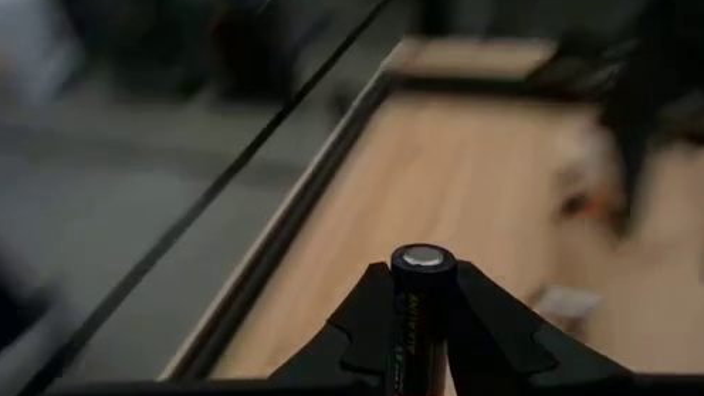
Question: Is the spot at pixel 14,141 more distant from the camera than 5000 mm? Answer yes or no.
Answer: No

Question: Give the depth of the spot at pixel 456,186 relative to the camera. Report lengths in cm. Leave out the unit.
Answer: 49.7

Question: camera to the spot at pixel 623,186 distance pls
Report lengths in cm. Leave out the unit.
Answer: 21.2

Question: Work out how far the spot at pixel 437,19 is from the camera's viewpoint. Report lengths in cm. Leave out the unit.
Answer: 161.1

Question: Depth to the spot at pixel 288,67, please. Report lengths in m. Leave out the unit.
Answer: 2.491

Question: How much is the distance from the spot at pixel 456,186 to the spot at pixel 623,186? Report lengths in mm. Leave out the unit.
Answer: 285

